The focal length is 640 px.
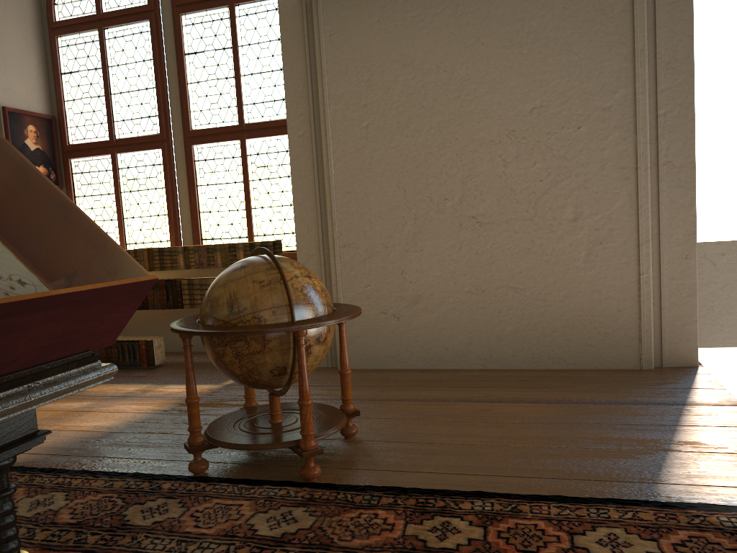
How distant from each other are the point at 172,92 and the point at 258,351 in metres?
5.61

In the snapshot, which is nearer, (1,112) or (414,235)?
(414,235)

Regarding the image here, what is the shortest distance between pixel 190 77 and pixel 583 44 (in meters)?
4.86

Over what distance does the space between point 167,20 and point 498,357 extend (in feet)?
19.5

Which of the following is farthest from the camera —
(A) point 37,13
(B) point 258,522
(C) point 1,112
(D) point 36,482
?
(A) point 37,13

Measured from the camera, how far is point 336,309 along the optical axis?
4383mm

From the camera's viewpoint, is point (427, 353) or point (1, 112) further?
point (1, 112)

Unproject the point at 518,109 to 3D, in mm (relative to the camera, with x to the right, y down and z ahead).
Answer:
(1457, -1741, 6195)

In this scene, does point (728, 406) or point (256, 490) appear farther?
point (728, 406)

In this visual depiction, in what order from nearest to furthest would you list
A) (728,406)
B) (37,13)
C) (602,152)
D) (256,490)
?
1. (256,490)
2. (728,406)
3. (602,152)
4. (37,13)

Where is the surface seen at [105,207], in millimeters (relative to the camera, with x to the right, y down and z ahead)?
(-3616, -1120, 8773)

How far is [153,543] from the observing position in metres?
3.20

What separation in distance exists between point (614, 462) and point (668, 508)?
70 centimetres

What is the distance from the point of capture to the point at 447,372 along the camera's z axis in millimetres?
6513

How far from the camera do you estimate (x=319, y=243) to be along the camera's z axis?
23.0 feet

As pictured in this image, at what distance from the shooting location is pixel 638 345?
20.1 feet

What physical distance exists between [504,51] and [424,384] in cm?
331

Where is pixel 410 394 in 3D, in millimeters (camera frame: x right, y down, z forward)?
(380, 952, 5753)

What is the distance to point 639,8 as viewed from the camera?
5.81m

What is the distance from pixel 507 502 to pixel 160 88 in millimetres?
7034

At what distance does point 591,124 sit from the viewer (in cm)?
603

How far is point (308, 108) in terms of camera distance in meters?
6.88

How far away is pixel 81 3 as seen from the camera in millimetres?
8516
